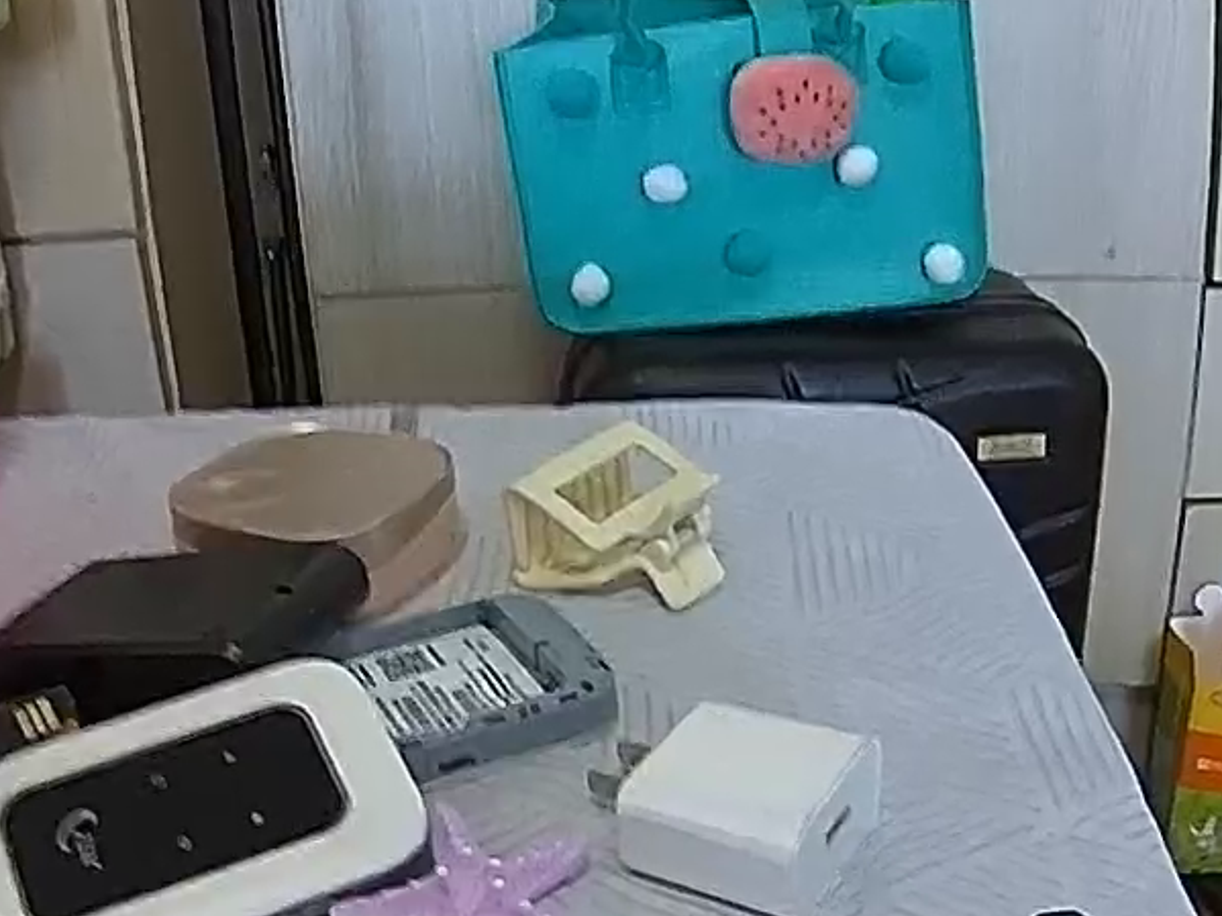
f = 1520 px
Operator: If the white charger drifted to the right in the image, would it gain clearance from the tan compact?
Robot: Yes.
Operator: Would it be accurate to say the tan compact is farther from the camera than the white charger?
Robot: Yes.
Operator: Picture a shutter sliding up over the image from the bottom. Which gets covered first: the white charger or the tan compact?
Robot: The white charger.
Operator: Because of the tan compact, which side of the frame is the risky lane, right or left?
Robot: Left.
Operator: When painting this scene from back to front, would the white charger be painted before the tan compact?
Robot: No.
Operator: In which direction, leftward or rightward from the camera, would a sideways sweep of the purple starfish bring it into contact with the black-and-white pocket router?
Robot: Leftward.
